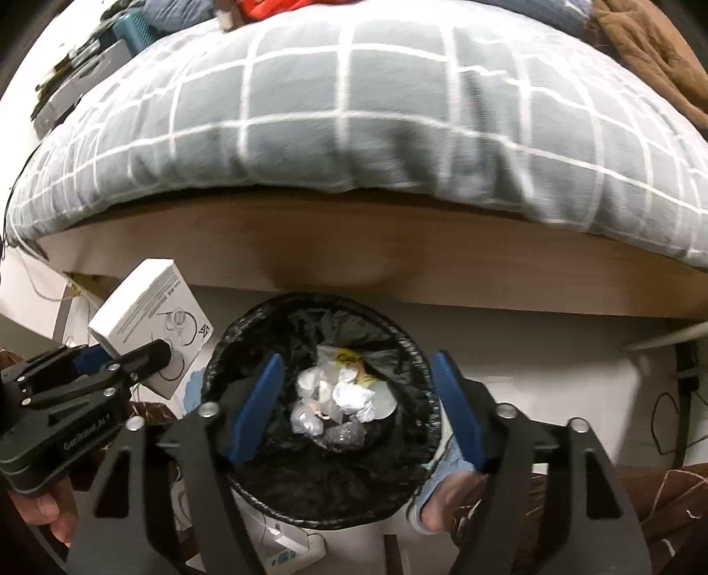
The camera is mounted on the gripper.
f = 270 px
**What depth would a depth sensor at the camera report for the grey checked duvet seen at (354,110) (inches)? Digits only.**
3.8

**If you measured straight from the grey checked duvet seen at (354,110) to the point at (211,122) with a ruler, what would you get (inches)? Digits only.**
2.9

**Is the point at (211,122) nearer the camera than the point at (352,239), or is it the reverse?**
point at (211,122)

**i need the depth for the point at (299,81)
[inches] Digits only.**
3.7

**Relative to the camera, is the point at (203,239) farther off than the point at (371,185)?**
yes

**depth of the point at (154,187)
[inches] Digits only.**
5.3

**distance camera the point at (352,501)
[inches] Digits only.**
9.8

